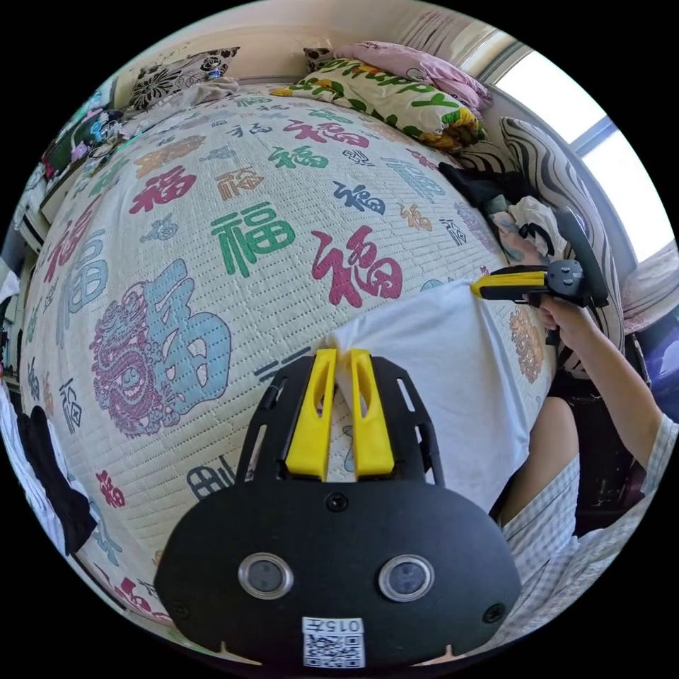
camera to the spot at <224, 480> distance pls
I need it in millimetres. About 143 mm.
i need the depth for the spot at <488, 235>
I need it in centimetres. About 38.8 cm.
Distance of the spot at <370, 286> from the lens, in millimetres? About 228 mm.
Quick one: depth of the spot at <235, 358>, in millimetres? About 173 mm.
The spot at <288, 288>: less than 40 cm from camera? Yes.
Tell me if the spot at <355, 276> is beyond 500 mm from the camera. No.
